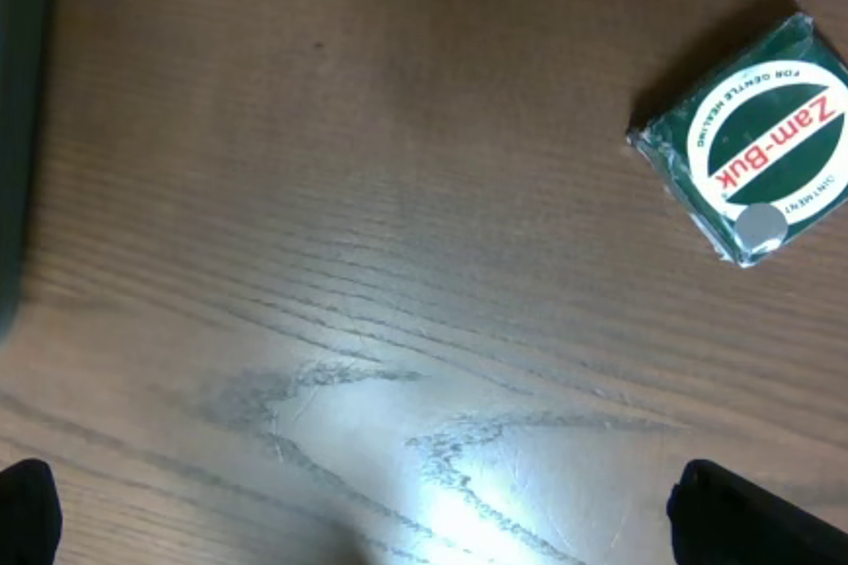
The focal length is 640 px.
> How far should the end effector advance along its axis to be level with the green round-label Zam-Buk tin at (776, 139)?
142 mm along the approach axis.
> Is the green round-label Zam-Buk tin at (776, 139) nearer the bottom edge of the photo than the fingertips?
No.
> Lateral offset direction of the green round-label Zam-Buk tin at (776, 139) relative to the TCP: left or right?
Right.
